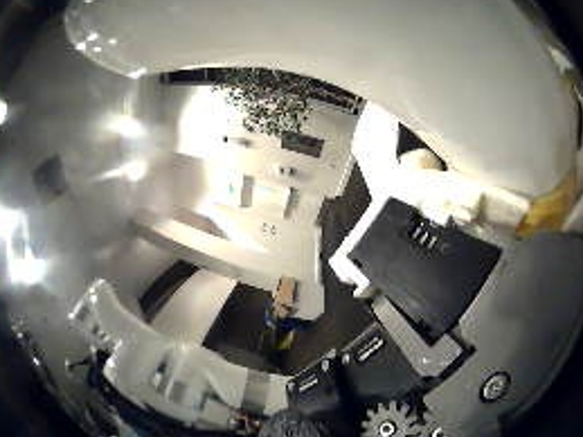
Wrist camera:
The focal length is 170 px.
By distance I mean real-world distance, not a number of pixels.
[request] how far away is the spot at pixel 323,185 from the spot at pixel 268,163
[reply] Approx. 1.1 metres
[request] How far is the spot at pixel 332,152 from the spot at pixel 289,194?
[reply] Approx. 1.3 metres
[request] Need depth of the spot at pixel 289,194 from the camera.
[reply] Approx. 3.7 metres
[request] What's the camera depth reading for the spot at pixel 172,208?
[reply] Approx. 4.2 metres
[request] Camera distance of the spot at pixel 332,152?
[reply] Approx. 2.9 metres
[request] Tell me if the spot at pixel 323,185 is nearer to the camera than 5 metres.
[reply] Yep
